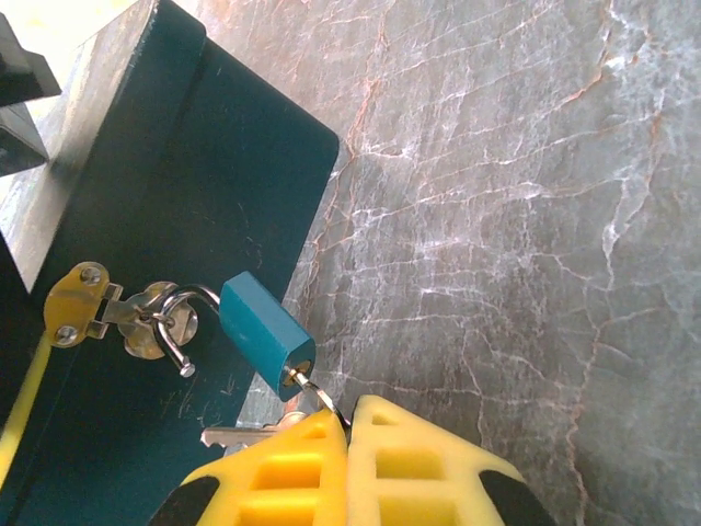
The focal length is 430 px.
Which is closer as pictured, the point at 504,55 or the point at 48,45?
the point at 504,55

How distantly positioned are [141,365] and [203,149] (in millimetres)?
64

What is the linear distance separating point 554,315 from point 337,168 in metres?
0.094

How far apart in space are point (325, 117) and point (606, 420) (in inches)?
5.56

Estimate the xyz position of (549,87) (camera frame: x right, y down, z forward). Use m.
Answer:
(0.053, -0.046, 0.111)

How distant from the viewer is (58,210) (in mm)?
107

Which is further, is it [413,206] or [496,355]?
[413,206]

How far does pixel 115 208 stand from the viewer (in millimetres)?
110

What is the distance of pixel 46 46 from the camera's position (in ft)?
1.536

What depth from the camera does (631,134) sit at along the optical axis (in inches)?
3.68

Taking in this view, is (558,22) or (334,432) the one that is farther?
(558,22)

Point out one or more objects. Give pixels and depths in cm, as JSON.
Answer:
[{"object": "key", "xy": [296, 378], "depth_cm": 10.0}, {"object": "hasp", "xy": [75, 305], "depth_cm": 10.4}, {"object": "padlock", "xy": [266, 334], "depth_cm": 9.8}]

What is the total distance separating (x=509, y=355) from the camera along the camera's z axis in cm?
9.7

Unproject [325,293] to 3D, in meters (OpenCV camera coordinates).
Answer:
(-0.006, 0.010, 0.143)

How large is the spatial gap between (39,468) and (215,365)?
0.167ft

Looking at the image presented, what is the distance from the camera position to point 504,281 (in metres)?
0.103

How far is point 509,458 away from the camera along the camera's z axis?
90mm

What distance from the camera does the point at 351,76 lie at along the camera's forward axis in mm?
172
